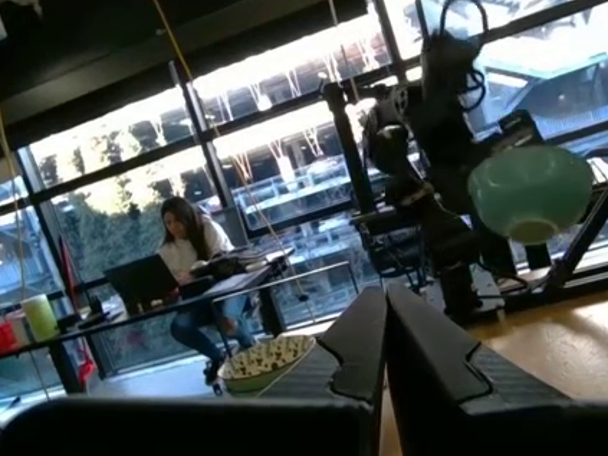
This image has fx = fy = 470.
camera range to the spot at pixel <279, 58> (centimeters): 331
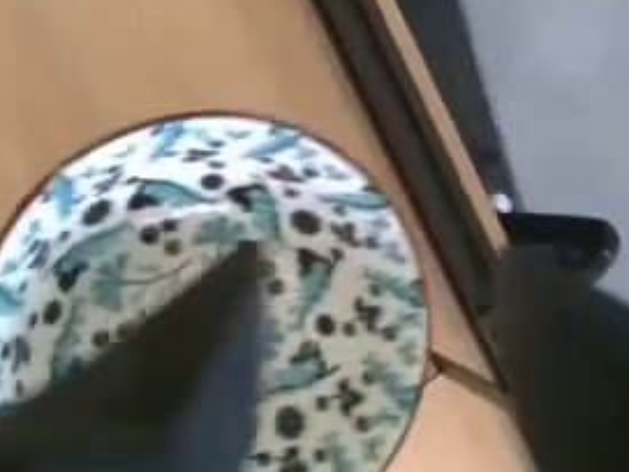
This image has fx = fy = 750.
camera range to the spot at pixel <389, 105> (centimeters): 34
